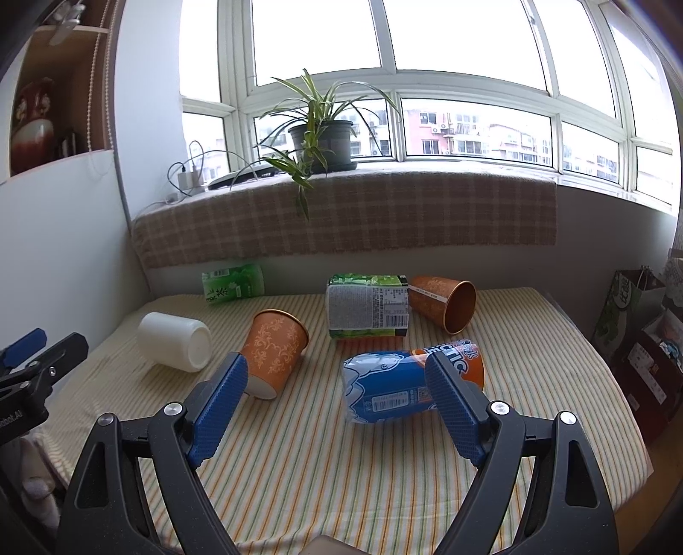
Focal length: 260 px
[request] Tell me if the green-labelled bottle at column 368, row 306 would slide into a 190mm opening without touching the sides.
[reply] Yes.
[request] Identify the one closer to the camera: the green-labelled bottle at column 368, row 306 or the blue bottle at column 397, row 384.
[reply] The blue bottle.
[request] How far is the green-labelled bottle at column 368, row 306 to the blue bottle at column 397, row 384?
[reply] 113mm.
